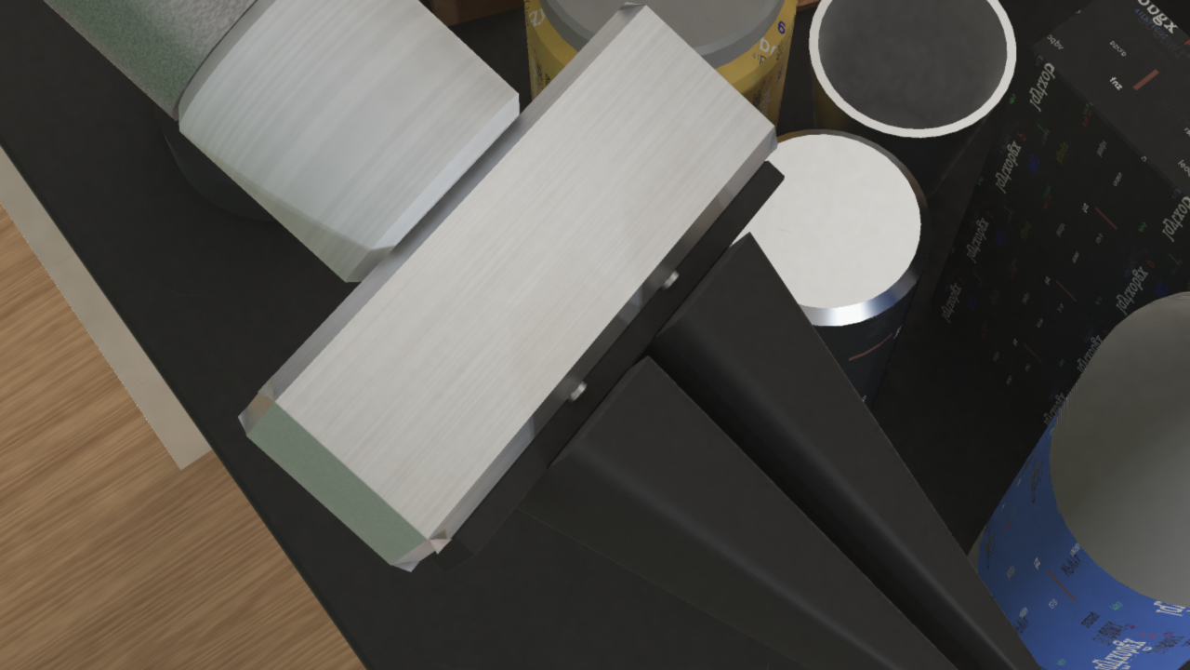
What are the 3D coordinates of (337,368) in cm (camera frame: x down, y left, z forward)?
(0.6, 4.9, 36.6)

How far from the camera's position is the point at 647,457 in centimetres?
37.6

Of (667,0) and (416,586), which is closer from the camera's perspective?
(667,0)

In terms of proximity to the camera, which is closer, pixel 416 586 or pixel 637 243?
pixel 637 243

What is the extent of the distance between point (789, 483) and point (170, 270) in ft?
1.198

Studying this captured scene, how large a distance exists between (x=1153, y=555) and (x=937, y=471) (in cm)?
19.8

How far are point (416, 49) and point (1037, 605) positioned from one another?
0.286m

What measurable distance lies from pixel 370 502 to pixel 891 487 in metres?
0.111

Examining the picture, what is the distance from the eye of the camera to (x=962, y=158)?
724mm

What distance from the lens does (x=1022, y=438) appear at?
2.238 ft

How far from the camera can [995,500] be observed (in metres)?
0.674

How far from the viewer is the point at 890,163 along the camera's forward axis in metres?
0.587

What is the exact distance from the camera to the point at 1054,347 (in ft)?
2.094

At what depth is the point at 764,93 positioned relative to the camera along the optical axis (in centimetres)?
62.1

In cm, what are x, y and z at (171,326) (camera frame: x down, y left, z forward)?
(-0.3, 15.4, 70.1)

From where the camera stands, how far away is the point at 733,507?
38.3 centimetres

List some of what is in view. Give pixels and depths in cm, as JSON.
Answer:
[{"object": "cup", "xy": [911, 75], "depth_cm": 71.2}]

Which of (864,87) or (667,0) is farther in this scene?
(864,87)
